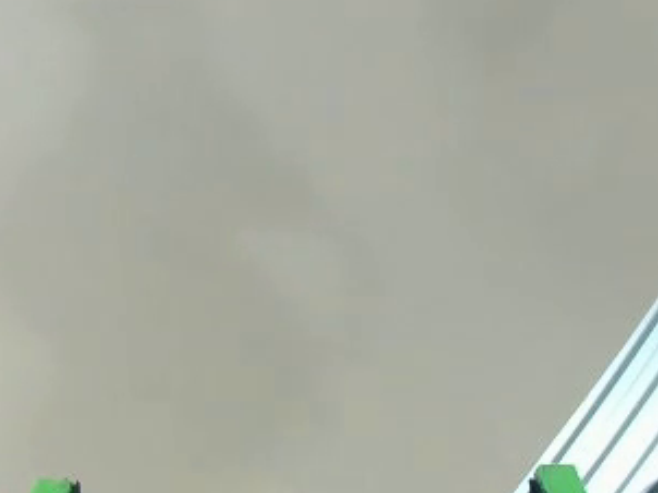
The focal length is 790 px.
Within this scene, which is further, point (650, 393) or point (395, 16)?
point (650, 393)

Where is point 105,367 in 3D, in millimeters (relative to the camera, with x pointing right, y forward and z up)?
(-139, 477, -75)

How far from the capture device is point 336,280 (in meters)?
0.467

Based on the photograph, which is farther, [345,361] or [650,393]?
[650,393]

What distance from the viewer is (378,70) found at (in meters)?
0.468

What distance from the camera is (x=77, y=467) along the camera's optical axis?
477 mm

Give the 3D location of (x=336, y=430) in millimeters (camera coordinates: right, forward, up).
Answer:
(5, 465, -110)

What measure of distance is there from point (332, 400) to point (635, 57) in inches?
11.05

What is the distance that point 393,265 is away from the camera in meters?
0.465

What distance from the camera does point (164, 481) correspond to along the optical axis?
472 mm

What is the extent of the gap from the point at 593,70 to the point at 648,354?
0.812ft

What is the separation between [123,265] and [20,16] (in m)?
0.183

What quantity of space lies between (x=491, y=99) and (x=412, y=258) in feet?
0.350

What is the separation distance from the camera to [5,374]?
18.96 inches

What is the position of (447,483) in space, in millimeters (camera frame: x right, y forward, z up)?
(72, 459, -142)

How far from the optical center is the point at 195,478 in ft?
1.544

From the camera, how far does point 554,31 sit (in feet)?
1.511

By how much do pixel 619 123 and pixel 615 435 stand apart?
264 millimetres

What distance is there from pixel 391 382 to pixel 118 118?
0.765 feet

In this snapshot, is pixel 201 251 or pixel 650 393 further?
pixel 650 393

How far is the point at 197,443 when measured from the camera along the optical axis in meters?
0.471
